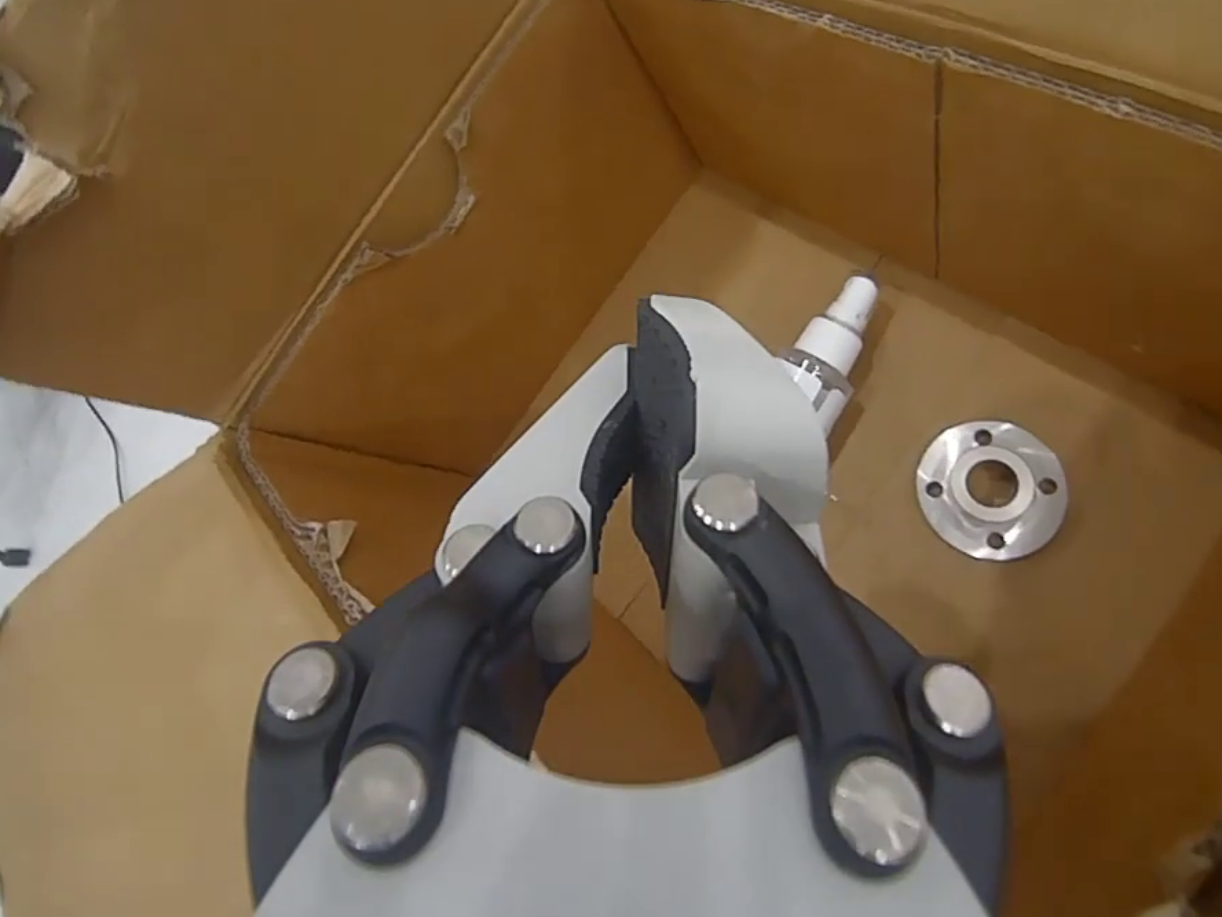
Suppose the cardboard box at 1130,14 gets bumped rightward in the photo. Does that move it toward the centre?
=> no
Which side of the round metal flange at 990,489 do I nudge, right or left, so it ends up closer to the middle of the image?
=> right
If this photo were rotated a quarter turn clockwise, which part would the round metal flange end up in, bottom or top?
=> bottom
